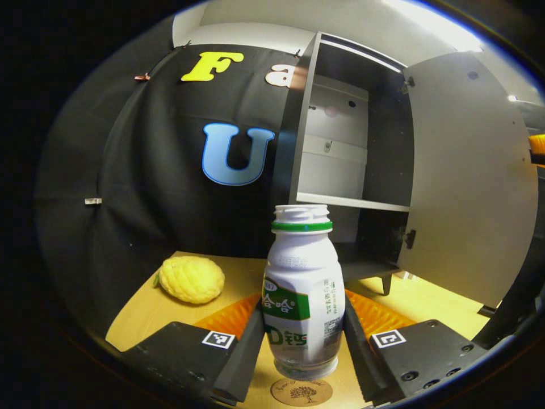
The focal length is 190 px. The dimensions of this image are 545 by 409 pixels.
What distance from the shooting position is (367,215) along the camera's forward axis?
1.977 ft

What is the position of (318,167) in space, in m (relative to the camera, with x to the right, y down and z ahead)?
(0.167, -0.157, 0.639)

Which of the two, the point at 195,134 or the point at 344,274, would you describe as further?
the point at 195,134

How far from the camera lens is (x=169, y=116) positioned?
0.649 m

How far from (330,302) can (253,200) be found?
71.4 centimetres

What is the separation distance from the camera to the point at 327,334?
85 millimetres

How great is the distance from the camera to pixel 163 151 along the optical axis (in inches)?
26.37

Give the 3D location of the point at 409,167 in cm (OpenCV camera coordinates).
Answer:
(39.7, -12.9, 41.5)

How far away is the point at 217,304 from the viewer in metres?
0.419

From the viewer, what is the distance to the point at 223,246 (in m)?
0.789

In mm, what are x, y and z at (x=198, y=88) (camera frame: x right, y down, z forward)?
(-395, -632, 666)

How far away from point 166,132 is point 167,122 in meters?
0.055

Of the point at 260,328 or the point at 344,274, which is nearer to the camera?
the point at 260,328

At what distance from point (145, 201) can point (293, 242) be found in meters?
0.827

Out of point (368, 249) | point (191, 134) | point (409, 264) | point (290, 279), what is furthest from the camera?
point (191, 134)

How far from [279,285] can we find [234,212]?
0.707 meters

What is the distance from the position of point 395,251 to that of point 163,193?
2.991ft

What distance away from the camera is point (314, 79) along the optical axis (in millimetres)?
595

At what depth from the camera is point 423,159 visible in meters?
0.351

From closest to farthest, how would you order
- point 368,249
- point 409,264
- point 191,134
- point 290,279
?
point 290,279 < point 409,264 < point 368,249 < point 191,134

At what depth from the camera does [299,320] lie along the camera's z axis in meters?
0.085

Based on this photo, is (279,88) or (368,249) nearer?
(368,249)

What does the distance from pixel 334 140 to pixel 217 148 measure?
48.8cm
